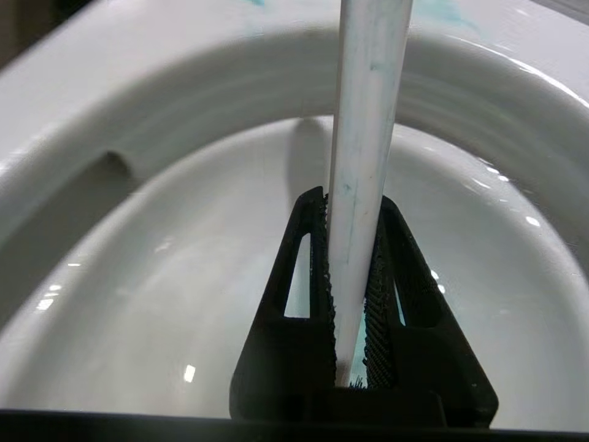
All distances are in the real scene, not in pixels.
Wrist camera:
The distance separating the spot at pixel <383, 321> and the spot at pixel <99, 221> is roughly 18.0 cm.
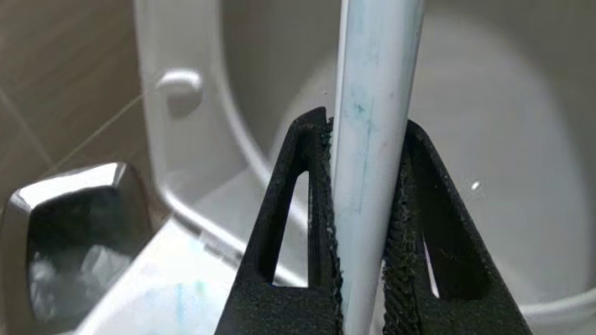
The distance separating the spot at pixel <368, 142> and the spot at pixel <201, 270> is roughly 40.2 cm.
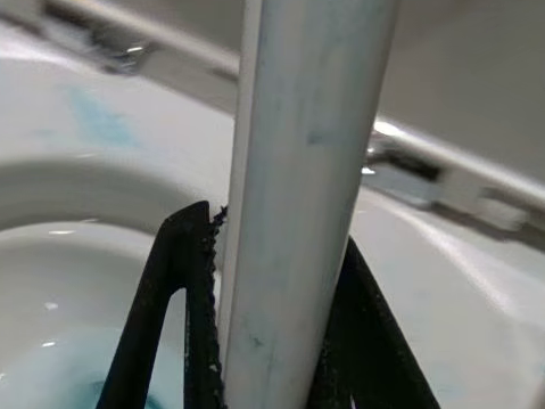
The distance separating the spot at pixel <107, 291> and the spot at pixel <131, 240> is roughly 5.3 cm.
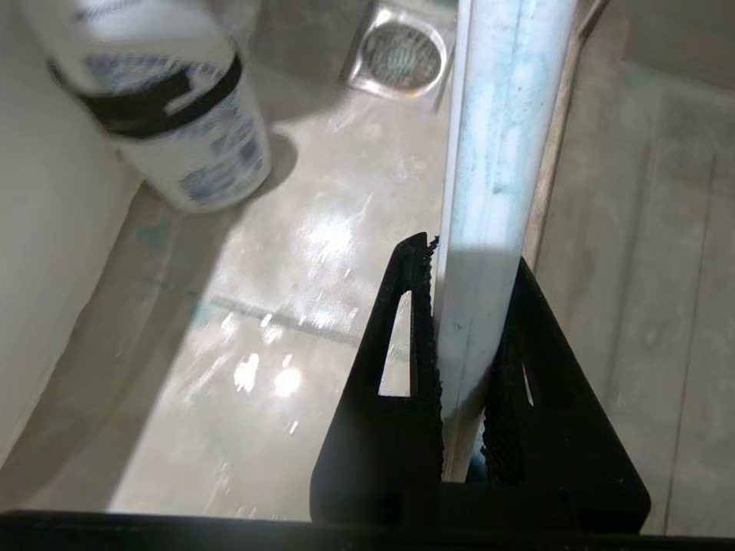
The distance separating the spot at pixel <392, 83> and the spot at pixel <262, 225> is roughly 18.9 cm.
